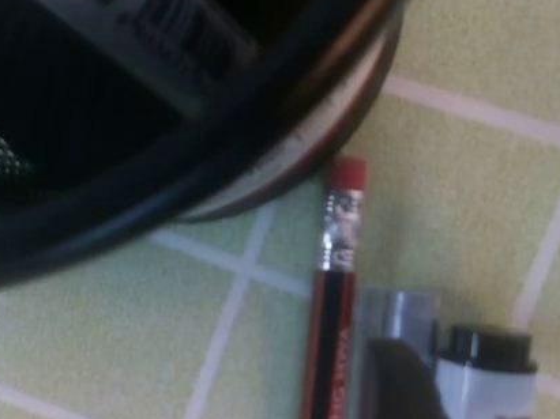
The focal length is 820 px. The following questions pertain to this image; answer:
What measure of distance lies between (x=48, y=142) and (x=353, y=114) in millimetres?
58

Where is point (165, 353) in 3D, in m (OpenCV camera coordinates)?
(-0.022, 0.028, 0.159)

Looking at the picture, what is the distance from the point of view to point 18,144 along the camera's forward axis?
155 mm

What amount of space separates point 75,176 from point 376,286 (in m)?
0.060

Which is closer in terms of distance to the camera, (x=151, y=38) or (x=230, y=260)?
(x=151, y=38)

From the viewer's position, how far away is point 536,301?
15.2 centimetres

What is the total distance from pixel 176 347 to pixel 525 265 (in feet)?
0.218

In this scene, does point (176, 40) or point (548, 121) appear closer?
point (176, 40)

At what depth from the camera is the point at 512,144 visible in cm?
15.3

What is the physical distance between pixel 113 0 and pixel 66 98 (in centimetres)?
5.5

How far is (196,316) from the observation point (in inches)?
6.25

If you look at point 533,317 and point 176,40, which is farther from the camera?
point 533,317

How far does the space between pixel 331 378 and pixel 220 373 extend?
0.022 meters

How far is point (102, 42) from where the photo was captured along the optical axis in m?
0.110

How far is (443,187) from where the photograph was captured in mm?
154

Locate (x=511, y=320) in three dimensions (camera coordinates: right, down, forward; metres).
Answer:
(0.042, 0.020, 0.153)

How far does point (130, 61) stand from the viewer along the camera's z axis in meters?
0.114

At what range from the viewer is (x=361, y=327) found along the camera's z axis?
153 millimetres

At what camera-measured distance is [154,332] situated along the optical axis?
0.160 meters

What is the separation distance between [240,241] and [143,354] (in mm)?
30

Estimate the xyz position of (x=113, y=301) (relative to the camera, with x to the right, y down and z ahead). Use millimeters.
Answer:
(-33, 18, 160)
